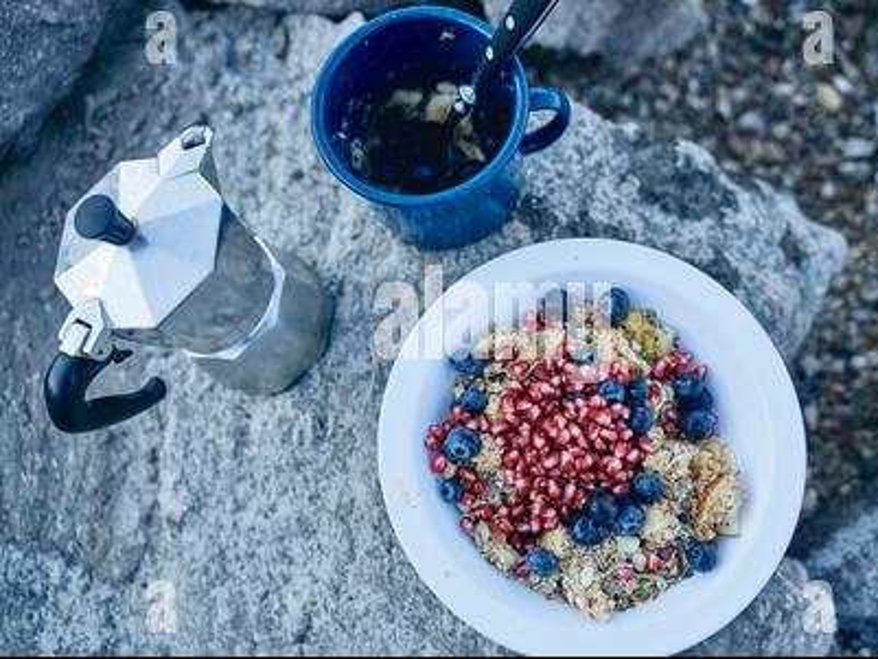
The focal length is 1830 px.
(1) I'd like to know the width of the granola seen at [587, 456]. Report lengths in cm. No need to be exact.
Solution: 14 cm
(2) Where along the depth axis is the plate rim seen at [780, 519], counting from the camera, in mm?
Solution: 866 mm
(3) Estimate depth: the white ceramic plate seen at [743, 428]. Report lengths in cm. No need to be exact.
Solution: 88 cm
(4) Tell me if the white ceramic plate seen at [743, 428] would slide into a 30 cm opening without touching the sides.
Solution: yes
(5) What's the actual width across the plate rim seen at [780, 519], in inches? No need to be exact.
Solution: 8 in
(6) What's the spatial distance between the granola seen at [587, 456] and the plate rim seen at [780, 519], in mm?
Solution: 97 mm
